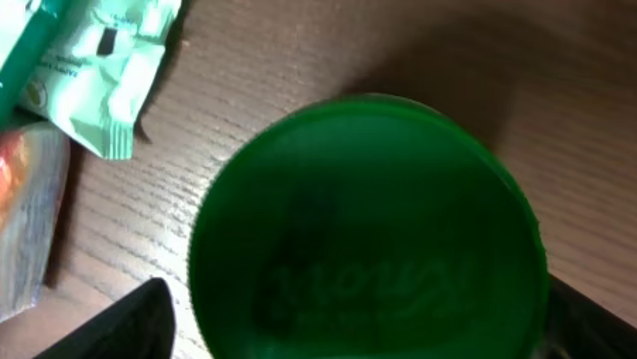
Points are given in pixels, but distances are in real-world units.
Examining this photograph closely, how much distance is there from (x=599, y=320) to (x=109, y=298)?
0.570 feet

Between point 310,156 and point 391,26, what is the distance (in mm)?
95

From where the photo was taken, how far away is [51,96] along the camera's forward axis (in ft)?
0.492

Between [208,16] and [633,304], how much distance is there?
182mm

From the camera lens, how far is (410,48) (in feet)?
0.505

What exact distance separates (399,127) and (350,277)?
28 millimetres

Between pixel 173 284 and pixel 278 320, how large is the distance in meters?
0.112

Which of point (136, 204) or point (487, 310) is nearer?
point (487, 310)

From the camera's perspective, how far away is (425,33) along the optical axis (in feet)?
0.500

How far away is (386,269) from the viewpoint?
0.263 ft

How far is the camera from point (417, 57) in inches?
6.07

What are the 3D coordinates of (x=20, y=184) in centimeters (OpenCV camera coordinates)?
(-9.7, 0.1, 15.3)

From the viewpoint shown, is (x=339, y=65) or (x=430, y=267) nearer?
(x=430, y=267)

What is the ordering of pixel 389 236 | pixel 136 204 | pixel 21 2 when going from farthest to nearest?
pixel 136 204
pixel 21 2
pixel 389 236

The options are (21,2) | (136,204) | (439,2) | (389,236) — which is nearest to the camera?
(389,236)

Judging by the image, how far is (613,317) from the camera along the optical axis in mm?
72

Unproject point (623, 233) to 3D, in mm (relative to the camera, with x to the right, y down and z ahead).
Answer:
(106, 19, 155)

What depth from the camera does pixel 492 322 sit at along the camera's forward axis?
0.263 feet

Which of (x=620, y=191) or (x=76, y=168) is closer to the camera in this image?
(x=620, y=191)

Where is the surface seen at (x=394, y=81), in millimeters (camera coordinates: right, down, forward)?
(27, -34, 157)

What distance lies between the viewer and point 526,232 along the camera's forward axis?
76 millimetres

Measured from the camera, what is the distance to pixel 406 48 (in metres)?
0.154
